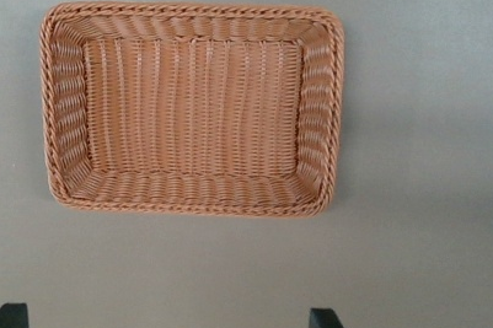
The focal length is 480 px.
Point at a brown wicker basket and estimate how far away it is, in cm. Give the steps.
Location: (183, 106)
Opposite edges: (43, 105), (340, 112)
Size in pixels = √((340 − 43)² + (112 − 105)²) = 297 px
Real size ≈ 34.6 cm
Depth = focal length × real size / size in pixels = 480 × 34.6 / 297 = 55.9 cm
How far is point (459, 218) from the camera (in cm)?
63.2
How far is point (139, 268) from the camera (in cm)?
66.4
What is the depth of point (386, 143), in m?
0.614
